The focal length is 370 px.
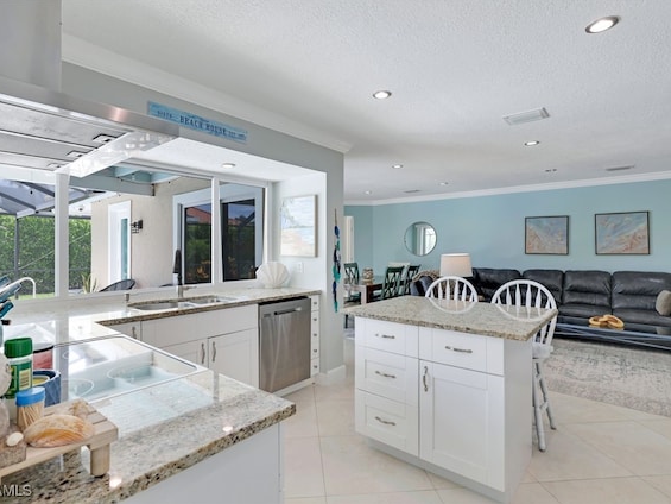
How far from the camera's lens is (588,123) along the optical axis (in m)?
3.14

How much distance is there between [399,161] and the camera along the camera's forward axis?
4.52 m

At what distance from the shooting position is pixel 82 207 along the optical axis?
2.75m

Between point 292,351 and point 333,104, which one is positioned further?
point 292,351

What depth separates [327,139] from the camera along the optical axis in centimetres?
347

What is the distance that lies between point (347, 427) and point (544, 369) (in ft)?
8.04

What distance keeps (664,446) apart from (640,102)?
7.79 ft

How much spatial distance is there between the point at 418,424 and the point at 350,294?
4.64 m

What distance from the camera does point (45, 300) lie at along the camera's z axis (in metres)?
2.46

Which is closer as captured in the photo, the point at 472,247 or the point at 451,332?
the point at 451,332

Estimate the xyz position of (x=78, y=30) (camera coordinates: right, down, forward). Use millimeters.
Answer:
(-1234, -1065, 1766)

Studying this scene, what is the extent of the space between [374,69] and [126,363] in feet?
6.45

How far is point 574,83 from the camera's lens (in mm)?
2390

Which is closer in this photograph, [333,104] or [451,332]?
[451,332]

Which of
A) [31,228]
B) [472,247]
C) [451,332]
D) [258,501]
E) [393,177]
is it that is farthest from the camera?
[472,247]

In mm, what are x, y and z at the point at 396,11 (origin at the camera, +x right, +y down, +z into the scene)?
(268, -1068, 1652)

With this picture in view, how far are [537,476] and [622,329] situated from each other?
9.80 feet

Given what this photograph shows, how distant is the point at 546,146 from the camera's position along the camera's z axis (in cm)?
388

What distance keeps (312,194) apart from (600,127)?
8.57 feet

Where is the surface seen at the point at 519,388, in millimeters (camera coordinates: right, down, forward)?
(1014, 749, 2065)

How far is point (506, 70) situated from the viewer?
221 cm

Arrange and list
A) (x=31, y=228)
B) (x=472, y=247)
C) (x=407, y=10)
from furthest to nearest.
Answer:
(x=472, y=247)
(x=31, y=228)
(x=407, y=10)

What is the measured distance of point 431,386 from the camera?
83.2 inches
